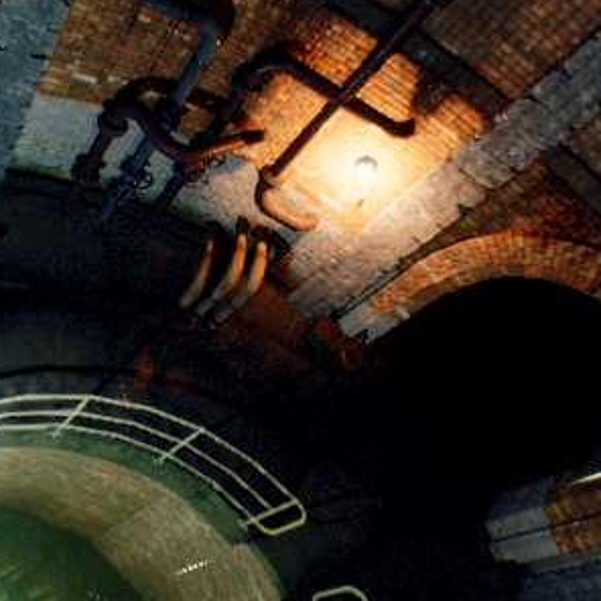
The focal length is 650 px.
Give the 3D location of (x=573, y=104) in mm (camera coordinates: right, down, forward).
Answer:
(2830, -2109, 7434)

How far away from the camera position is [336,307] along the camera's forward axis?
1038 cm

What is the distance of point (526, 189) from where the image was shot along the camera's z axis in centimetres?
841

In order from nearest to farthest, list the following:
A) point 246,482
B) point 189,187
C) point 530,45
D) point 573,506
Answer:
point 530,45 → point 189,187 → point 246,482 → point 573,506

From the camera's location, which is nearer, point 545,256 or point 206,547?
point 545,256

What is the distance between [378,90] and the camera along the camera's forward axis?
793 centimetres

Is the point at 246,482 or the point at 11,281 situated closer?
the point at 11,281

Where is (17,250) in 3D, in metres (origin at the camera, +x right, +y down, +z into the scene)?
(-3.93, -0.69, 8.43)

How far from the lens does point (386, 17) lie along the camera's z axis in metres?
7.13

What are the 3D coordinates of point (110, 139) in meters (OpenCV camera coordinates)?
(-2.41, -2.03, 7.82)

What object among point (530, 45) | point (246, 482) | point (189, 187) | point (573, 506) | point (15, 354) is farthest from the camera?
point (573, 506)

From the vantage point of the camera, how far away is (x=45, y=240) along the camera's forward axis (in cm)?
874

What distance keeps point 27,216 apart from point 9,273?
0.90m

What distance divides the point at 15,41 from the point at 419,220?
17.8 ft

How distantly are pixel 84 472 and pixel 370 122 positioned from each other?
673 centimetres

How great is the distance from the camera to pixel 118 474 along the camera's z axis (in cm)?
973

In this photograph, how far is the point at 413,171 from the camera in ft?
28.5

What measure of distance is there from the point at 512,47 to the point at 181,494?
693cm

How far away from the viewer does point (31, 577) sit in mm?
15108

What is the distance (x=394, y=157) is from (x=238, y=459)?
461 cm

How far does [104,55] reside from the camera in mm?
7182

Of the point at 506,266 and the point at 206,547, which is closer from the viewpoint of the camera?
the point at 506,266

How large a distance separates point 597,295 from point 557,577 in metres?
4.07
